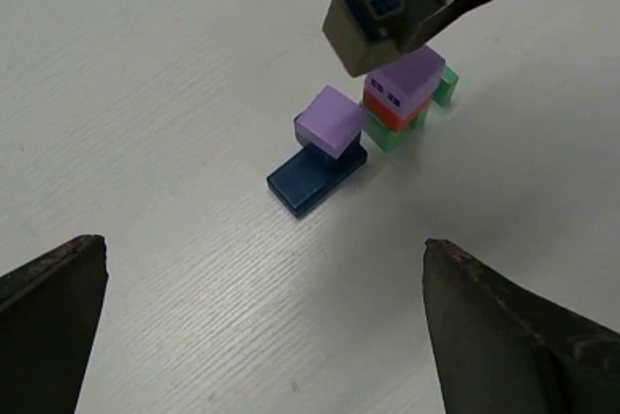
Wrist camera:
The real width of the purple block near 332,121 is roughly three centimetres.
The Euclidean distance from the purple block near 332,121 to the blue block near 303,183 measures five centimetres.
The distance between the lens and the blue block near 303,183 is thirty-nine centimetres.
